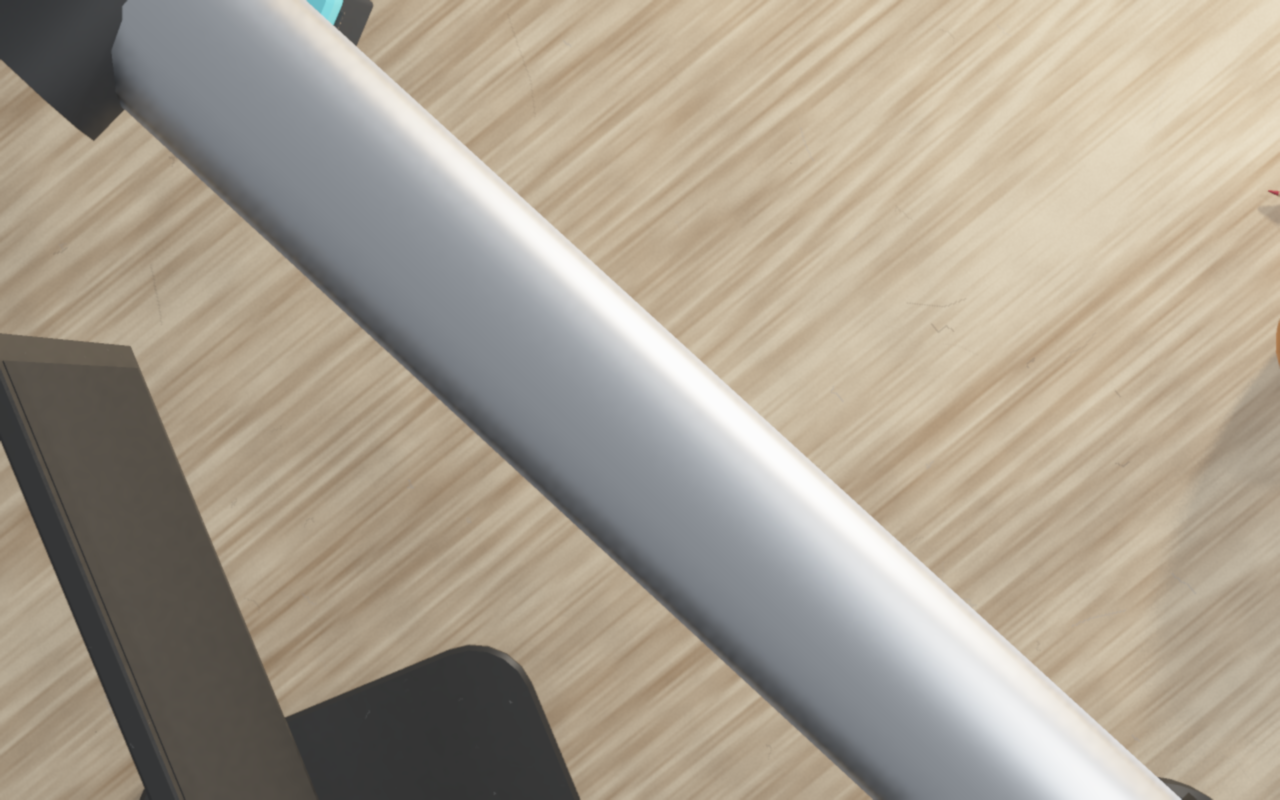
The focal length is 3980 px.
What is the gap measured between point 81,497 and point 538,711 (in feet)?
1.437

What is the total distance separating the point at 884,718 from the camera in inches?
40.74

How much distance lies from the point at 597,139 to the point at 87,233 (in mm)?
208

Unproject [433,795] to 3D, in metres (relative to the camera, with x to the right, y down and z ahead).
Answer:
(-0.082, 0.158, 1.588)

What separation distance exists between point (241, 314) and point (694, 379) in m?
0.570

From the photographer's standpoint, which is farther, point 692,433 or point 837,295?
point 837,295

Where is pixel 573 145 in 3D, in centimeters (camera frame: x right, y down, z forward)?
(-2.7, -10.2, 159.7)

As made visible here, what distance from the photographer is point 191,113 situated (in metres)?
1.062

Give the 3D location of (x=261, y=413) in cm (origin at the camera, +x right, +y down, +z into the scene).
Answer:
(-15.2, 0.5, 159.7)

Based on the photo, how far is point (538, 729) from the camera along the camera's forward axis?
1588 millimetres

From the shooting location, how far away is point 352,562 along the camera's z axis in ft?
5.241

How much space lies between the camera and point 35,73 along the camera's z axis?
1059 millimetres

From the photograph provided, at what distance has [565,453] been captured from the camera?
41.28 inches

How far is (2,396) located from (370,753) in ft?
1.591

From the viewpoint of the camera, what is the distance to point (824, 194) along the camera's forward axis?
1597 mm

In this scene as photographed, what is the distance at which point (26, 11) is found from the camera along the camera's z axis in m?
1.055

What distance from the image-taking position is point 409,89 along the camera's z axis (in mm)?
1597

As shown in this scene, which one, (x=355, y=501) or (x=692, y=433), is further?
(x=355, y=501)

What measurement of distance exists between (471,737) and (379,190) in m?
0.568

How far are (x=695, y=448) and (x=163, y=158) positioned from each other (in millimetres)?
601

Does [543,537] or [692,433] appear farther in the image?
[543,537]
